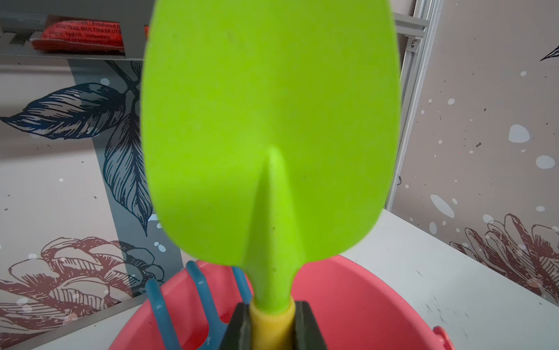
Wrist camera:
At what distance from the camera does the pink bucket at (370, 322) appear?
Answer: roughly 19.3 centimeters
Check if the point at (49, 164) is closer to camera than the point at (351, 279). (yes/no)
Answer: no
What distance separates the point at (409, 130) from the camera?
Answer: roughly 63.0 centimeters
I'm trying to figure out if the point at (217, 273) or the point at (437, 211) is closer to the camera. Which?
Answer: the point at (217, 273)
Tell me by how much the point at (5, 342) is farther from the camera than the point at (26, 86).
Answer: roughly 5.0 centimeters
Please determine how far apart the point at (437, 211) and the pink bucket at (370, 322) are.
Answer: roughly 53.6 centimeters
